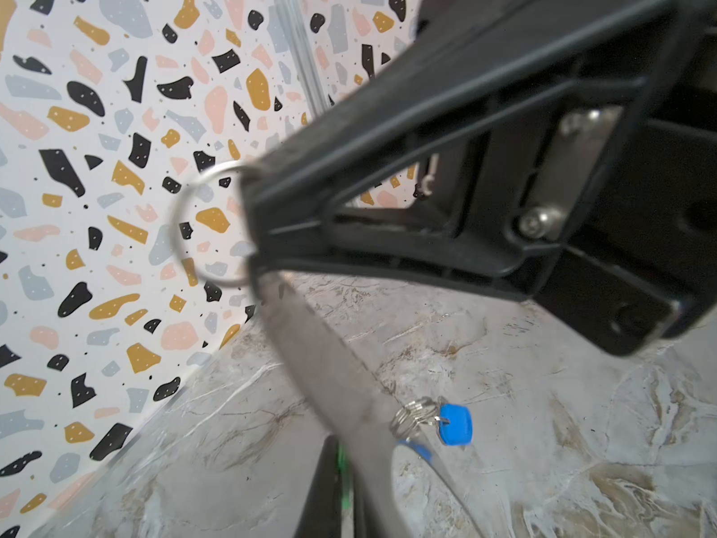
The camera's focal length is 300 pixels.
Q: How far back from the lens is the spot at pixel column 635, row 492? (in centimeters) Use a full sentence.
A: In this image, the depth of the spot at pixel column 635, row 492 is roughly 26.3 centimeters.
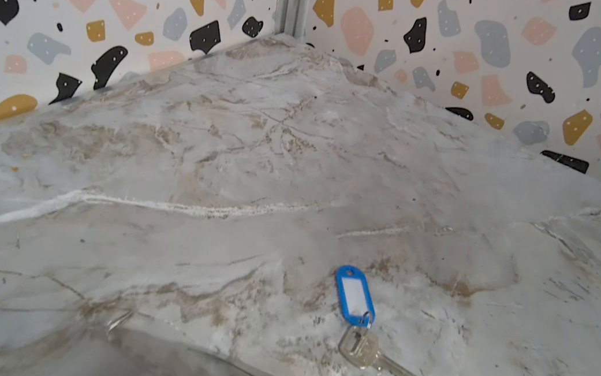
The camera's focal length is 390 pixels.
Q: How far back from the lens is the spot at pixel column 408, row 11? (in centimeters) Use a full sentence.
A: In this image, the depth of the spot at pixel column 408, row 11 is roughly 57.5 centimeters.
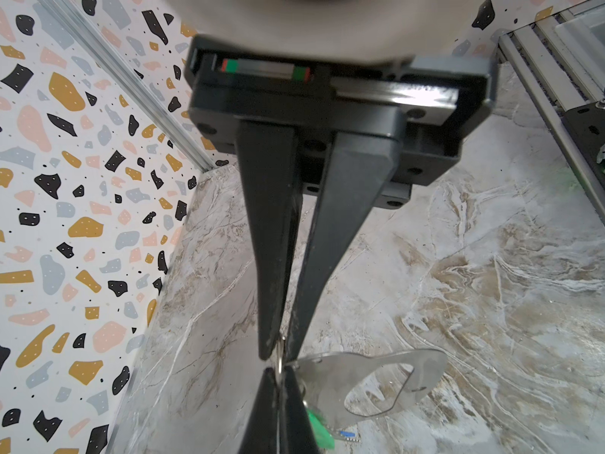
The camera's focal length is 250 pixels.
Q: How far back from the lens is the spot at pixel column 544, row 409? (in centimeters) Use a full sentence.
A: In this image, the depth of the spot at pixel column 544, row 409 is roughly 25.8 centimeters.
